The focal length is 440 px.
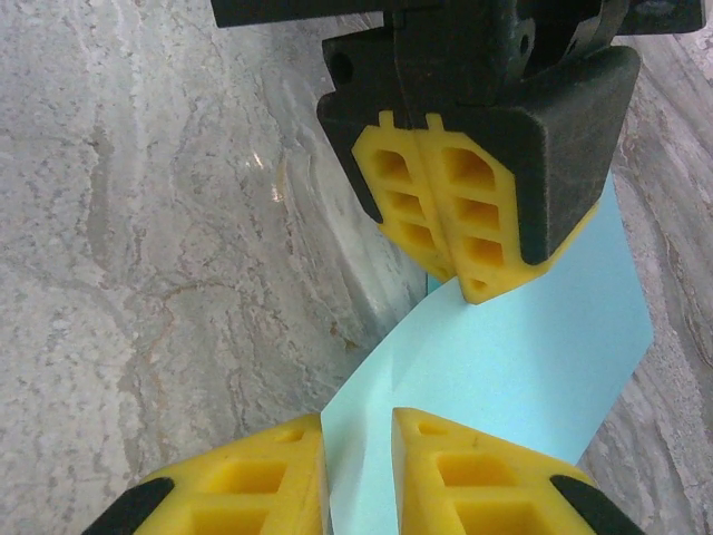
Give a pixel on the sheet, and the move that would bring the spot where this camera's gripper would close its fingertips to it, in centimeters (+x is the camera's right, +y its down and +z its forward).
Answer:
[535,357], offset (6.4, -0.3, 6.5)

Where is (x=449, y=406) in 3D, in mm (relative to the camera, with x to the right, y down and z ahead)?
(28, 42, 132)

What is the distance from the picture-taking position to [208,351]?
0.405 feet

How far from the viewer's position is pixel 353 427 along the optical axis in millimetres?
108

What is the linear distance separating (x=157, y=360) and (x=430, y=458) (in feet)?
0.265

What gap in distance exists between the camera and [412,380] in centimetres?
12.1

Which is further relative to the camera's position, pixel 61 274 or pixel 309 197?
pixel 309 197

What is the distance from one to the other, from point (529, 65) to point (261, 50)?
0.432 feet

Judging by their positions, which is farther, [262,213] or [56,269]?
[262,213]

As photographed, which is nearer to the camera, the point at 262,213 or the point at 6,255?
the point at 6,255

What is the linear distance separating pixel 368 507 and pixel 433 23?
0.112 meters

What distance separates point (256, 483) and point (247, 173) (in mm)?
107

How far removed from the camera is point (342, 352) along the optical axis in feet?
0.468

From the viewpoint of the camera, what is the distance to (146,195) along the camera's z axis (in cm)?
13.2

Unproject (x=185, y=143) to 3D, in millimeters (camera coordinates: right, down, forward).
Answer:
(-58, -42, 145)

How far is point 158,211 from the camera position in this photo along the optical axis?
132 mm

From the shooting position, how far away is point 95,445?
0.338 feet

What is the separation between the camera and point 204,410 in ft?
0.384
